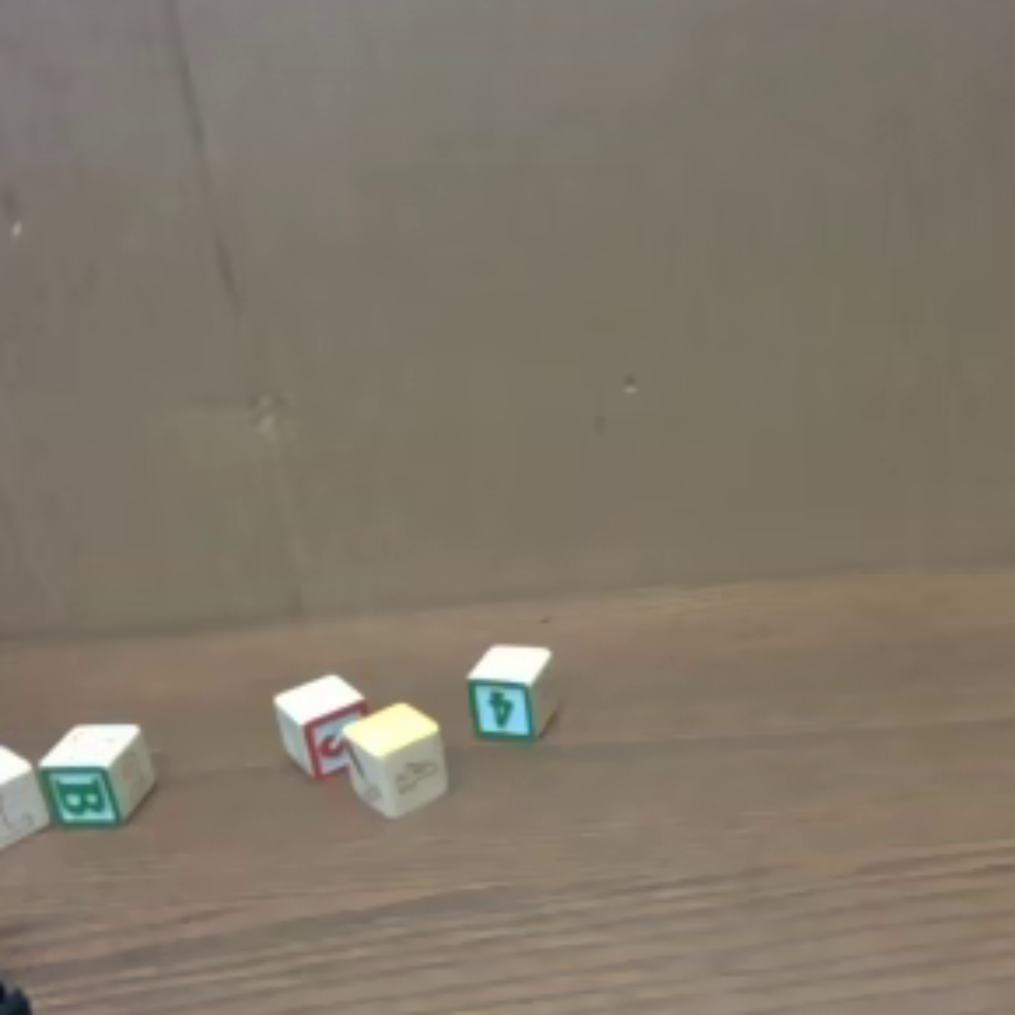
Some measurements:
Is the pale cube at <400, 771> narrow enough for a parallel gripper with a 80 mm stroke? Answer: Yes.
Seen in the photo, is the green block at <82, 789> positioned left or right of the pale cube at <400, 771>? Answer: left
